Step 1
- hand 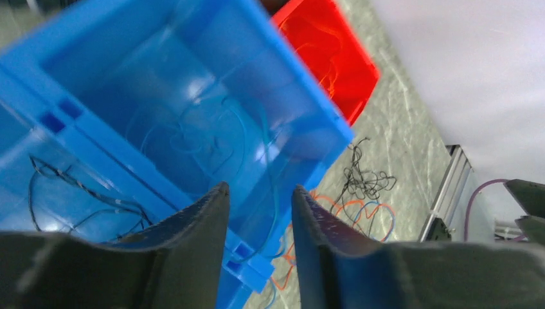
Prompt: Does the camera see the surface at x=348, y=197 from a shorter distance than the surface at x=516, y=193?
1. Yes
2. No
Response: 2

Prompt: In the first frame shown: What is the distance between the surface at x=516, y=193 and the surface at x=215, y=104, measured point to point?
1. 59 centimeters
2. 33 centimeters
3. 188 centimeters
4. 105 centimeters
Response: 2

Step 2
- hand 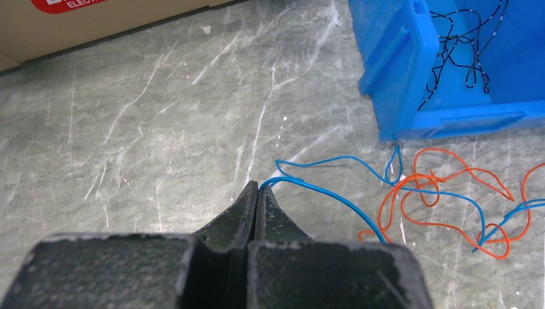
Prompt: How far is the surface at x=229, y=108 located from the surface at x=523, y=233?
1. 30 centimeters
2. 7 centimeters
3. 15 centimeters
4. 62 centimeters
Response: 1

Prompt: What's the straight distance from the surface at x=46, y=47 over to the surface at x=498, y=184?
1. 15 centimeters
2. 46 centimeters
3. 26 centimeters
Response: 2

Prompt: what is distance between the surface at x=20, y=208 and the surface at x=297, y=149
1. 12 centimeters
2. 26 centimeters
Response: 2

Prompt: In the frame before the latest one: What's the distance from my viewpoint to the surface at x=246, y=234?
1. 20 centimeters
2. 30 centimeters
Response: 2

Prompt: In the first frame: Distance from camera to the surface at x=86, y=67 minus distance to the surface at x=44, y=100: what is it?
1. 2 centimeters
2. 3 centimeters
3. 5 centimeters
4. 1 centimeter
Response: 3

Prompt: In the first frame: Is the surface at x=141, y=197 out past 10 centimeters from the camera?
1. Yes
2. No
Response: 1

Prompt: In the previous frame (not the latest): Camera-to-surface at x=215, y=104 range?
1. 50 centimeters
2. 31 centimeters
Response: 2

